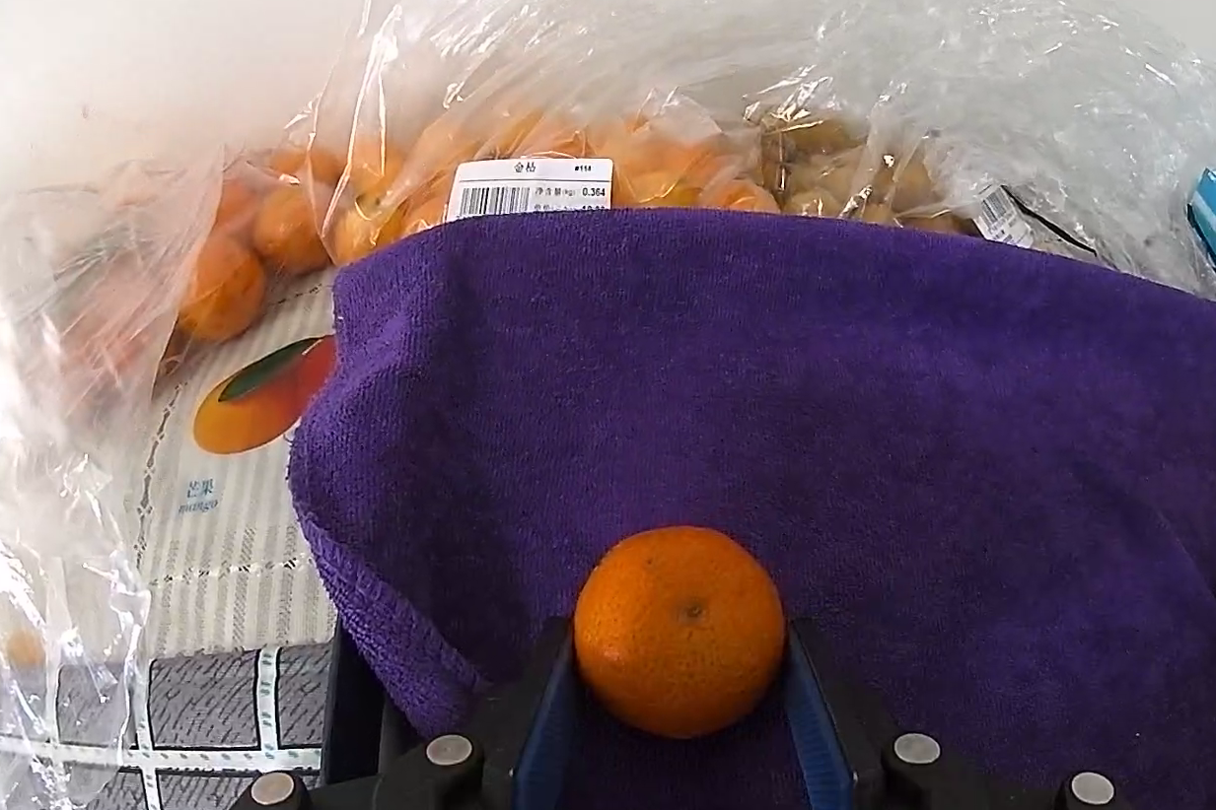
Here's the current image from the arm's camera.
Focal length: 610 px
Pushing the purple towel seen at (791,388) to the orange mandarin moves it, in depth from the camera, closer
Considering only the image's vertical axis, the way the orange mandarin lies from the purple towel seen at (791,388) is down.
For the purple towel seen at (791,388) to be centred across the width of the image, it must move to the left.
